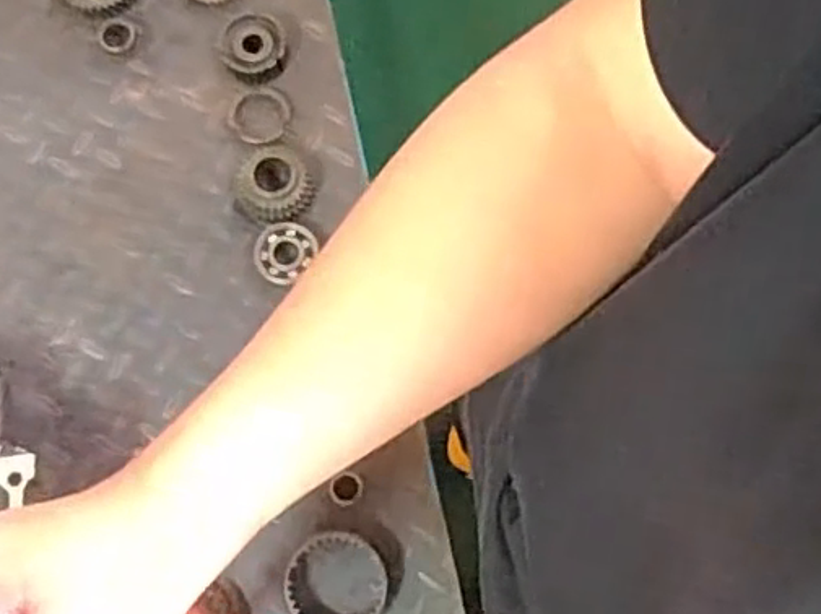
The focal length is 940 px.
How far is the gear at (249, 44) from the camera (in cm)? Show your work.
Edge pixels: (253, 13), (253, 83)
True size ≈ 6.0 cm
Size in pixels = 83 − 13 = 70 px
Depth = focal length × true size / size in pixels = 940 × 6.0 / 70 = 80.6 cm
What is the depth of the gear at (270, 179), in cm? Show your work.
Edge pixels: (233, 184), (316, 183)
True size ≈ 6.8 cm
Size in pixels = √((316 − 233)² + (184 − 183)²) = 83 px
Depth = focal length × true size / size in pixels = 940 × 6.8 / 83 = 77.0 cm
